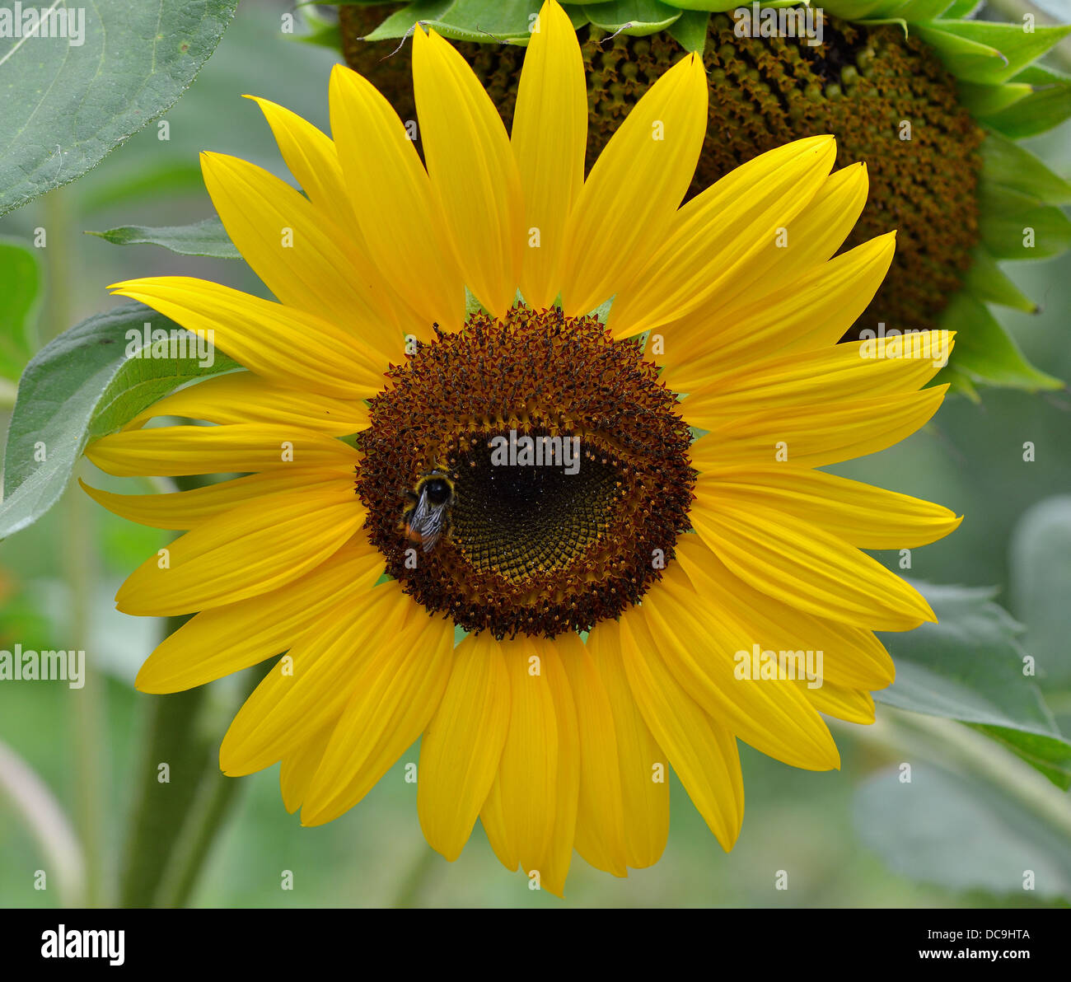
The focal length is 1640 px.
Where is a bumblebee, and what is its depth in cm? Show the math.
Pixel: (428, 507)
Edge pixels: (424, 550), (440, 467)
Size in the image = √((440 − 424)² + (550 − 467)²) = 85 px
Real size ≈ 1.6 cm
Depth = focal length × real size ÷ size in the image = 1640 × 1.6 ÷ 85 = 30.9 cm
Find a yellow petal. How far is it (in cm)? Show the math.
Pixel: (470, 170)
Edge pixels: (432, 31), (507, 310)
Size in the image = √((507 − 432)² + (310 − 31)²) = 289 px
Real size ≈ 4.9 cm
Depth = focal length × real size ÷ size in the image = 1640 × 4.9 ÷ 289 = 27.8 cm
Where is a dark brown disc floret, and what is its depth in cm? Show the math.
Pixel: (527, 474)
Edge pixels: (373, 416), (688, 528)
Size in the image = √((688 − 373)² + (528 − 416)²) = 334 px
Real size ≈ 6.3 cm
Depth = focal length × real size ÷ size in the image = 1640 × 6.3 ÷ 334 = 30.9 cm
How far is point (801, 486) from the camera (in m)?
0.292
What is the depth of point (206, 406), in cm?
28.3
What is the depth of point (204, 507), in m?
0.290
